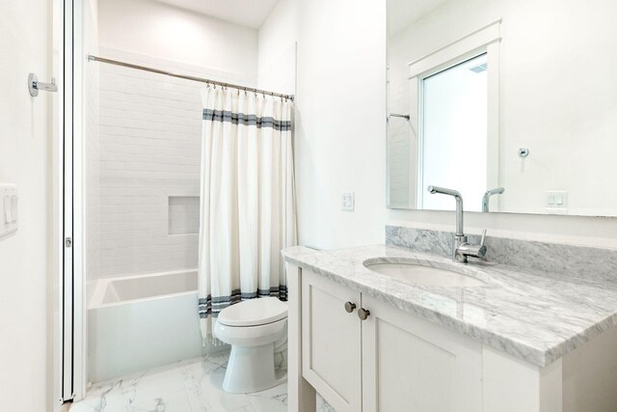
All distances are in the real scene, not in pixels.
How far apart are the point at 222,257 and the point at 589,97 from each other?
6.36 feet

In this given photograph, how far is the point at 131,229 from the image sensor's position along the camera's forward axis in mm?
2482

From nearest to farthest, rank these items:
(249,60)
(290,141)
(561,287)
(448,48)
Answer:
(561,287) → (448,48) → (290,141) → (249,60)

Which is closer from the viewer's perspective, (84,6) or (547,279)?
(547,279)

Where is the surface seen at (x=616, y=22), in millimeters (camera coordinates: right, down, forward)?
(797, -474, 764)

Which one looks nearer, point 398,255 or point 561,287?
point 561,287

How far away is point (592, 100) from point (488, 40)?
41 centimetres

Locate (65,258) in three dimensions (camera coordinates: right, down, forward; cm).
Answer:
(-133, 28, 161)

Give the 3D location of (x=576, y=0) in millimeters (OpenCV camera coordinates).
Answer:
(757, -581, 835)

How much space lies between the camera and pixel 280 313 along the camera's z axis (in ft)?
5.83

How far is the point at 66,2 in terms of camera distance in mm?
1581

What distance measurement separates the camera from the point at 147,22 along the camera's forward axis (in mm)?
2533

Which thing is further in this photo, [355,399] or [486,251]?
[486,251]

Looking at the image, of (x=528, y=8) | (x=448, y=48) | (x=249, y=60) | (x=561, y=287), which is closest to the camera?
(x=561, y=287)

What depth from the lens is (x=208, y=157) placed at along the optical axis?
201cm

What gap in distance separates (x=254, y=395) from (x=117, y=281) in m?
1.46

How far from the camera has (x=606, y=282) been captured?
2.47 ft

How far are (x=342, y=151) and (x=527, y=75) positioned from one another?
97 cm

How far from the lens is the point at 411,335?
69 centimetres

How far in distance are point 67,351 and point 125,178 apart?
1.36 m

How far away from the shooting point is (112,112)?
241 cm

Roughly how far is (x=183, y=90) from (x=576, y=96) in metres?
2.74

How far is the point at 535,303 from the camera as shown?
2.03ft
